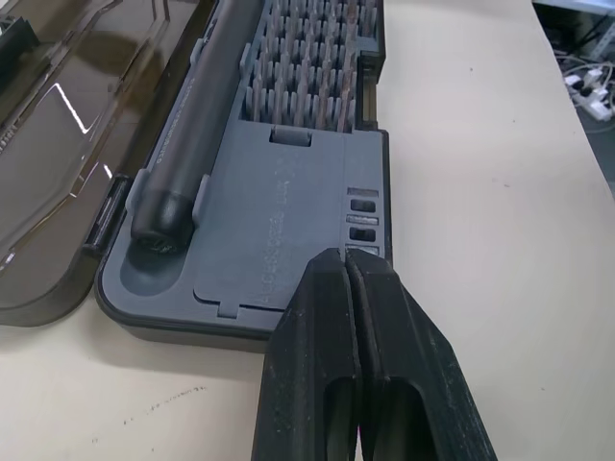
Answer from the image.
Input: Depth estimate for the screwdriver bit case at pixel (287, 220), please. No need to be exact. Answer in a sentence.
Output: The depth is 11 centimeters.
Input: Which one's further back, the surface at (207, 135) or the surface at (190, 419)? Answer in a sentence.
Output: The surface at (207, 135) is deeper.
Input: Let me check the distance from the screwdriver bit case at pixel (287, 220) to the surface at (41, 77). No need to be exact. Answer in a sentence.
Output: I get 13 centimeters.
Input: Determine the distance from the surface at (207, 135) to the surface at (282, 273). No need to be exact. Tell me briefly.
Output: Estimated: 5 centimeters.
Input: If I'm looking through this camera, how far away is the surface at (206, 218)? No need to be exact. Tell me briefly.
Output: Roughly 11 centimeters.
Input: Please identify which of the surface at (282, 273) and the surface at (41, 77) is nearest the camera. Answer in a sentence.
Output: The surface at (282, 273) is the nearer one.
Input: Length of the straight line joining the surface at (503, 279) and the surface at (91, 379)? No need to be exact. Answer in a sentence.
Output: The distance is about 13 centimeters.
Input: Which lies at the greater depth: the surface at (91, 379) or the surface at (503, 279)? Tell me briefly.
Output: The surface at (503, 279), by depth.
